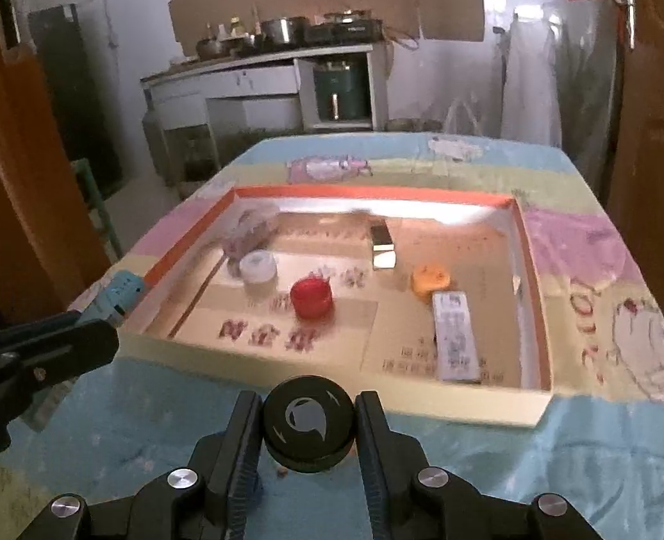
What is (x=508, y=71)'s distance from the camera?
123.5 cm

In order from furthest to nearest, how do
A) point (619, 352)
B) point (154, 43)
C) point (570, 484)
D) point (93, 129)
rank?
point (93, 129), point (154, 43), point (619, 352), point (570, 484)

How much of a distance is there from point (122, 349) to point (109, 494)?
0.385 ft

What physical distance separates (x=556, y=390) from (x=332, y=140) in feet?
1.777

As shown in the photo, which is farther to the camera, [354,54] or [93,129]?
[93,129]

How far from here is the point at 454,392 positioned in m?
0.189

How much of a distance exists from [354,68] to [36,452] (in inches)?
70.12

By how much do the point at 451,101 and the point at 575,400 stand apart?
6.610 ft

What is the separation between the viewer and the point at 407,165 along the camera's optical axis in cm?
51.5

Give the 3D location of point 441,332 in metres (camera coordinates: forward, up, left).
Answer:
(0.242, -0.039, -0.070)

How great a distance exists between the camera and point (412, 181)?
466mm

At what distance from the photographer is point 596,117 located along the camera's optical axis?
1172mm

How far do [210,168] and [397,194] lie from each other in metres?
1.914

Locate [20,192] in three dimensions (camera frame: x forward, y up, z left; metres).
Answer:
(0.273, 0.078, 0.280)

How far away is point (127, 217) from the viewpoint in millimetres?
2133

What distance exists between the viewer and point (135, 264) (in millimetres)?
377

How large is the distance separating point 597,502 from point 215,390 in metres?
0.240

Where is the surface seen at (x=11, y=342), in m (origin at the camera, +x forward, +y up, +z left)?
(0.116, -0.026, 0.126)

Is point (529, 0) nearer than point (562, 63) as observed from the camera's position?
No

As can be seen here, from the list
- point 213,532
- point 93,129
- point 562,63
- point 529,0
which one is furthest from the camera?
point 93,129

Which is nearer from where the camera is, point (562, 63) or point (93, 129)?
point (562, 63)

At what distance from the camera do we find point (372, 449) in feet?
0.296

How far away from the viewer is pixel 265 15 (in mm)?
1885
